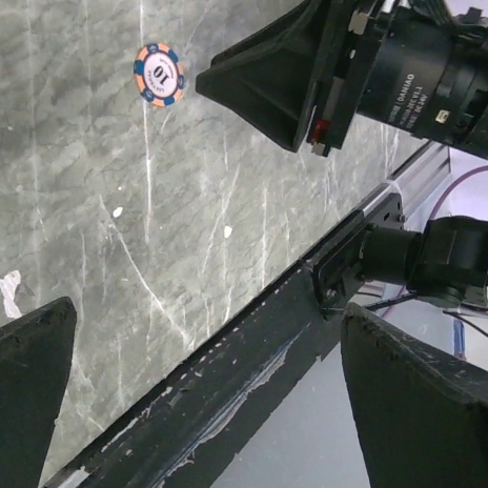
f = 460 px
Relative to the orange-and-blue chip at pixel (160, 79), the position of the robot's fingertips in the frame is lower.
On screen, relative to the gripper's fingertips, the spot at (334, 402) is lower.
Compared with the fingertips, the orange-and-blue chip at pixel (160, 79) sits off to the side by 4.1 cm left.
